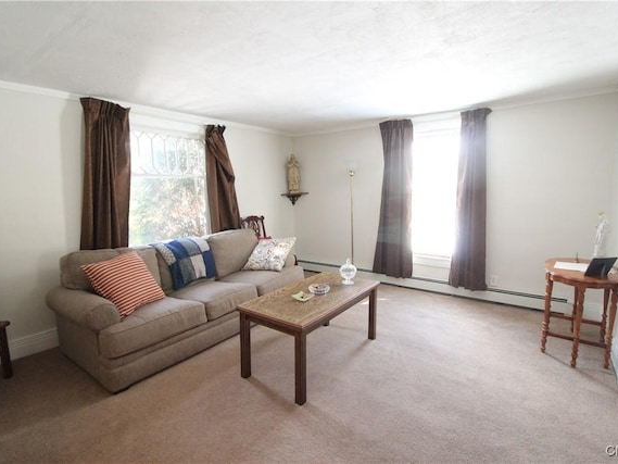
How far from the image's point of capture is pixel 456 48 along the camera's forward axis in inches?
82.1

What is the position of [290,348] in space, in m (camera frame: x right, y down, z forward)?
(-0.17, 1.02, 2.80)

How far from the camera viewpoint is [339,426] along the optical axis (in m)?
1.87

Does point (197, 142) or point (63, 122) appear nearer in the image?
point (63, 122)

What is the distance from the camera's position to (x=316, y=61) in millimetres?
2250

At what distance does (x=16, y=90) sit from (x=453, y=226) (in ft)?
14.9

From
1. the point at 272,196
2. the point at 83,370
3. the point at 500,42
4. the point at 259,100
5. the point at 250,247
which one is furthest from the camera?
the point at 272,196

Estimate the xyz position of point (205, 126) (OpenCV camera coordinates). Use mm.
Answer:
(-1296, -1318, 3983)

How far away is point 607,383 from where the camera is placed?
227 cm

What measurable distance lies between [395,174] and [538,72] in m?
1.90

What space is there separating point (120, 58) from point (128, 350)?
1969 millimetres

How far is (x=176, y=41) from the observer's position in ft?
6.20

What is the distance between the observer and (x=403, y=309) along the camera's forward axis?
12.0 feet

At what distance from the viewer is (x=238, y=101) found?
3265 millimetres

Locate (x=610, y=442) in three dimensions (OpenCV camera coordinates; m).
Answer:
(1.62, 1.13, 1.76)

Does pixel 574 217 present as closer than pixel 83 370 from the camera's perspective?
No

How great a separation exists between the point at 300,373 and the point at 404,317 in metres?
1.74

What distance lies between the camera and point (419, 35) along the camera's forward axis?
1895mm

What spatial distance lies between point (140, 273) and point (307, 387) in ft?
5.42

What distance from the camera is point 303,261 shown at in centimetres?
550

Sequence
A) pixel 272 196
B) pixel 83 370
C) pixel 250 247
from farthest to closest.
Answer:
pixel 272 196
pixel 250 247
pixel 83 370

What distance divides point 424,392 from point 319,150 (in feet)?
12.4

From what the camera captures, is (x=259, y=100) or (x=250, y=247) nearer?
(x=259, y=100)
